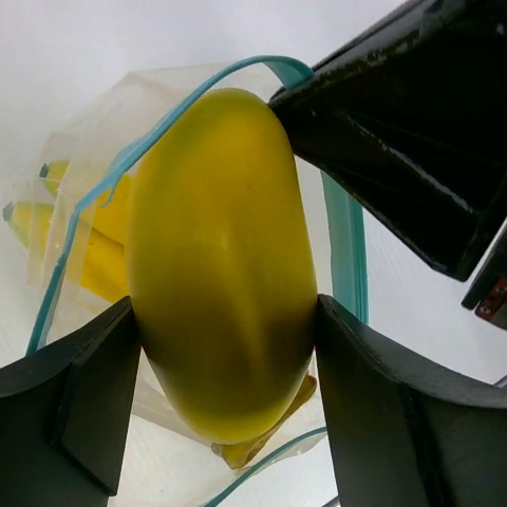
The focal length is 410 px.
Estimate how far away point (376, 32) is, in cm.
9.7
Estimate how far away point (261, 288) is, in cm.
10.9
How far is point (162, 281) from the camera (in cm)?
11.0
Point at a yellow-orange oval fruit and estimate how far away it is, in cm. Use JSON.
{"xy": [220, 256], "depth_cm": 10.4}
